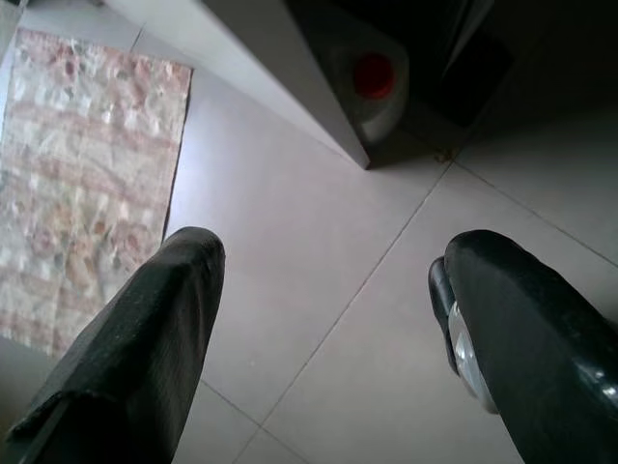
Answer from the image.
real distance the spot at pixel (160, 99) to the patterned rug located at (87, 185) (cm) = 22
distance from the spot at pixel (7, 53) to the spot at pixel (515, 287) (cm) = 103
depth to the patterned rug located at (87, 185) (cm) = 75
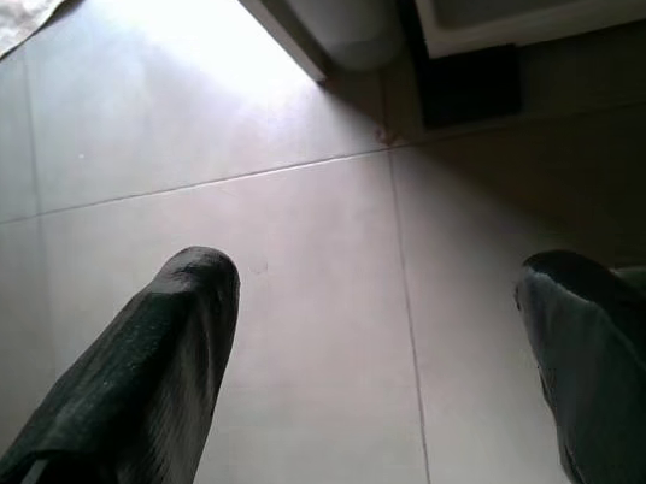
real distance the spot at pixel (90, 230) to the tiled floor located at (298, 360) (cm) = 40
distance from the spot at pixel (40, 75) to the spot at pixel (45, 51) (cm) = 4
depth to the tiled floor located at (298, 360) (cm) = 65
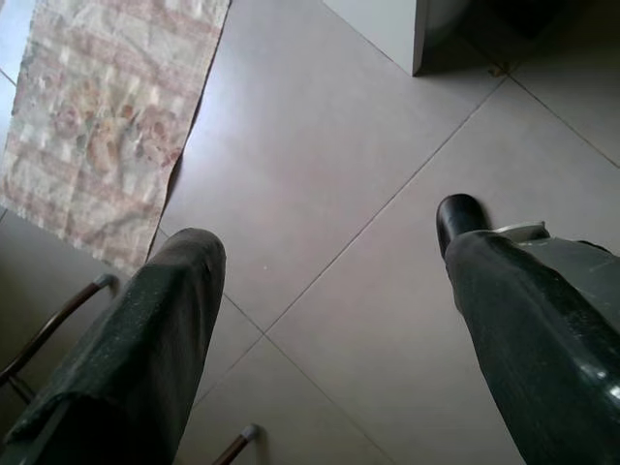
real distance the patterned rug located at (96, 107) to the spot at pixel (604, 206) (cm) = 88
distance from the spot at pixel (247, 127) to the spot at pixel (418, 386) (cm) = 53
depth to the patterned rug located at (96, 107) (cm) = 74
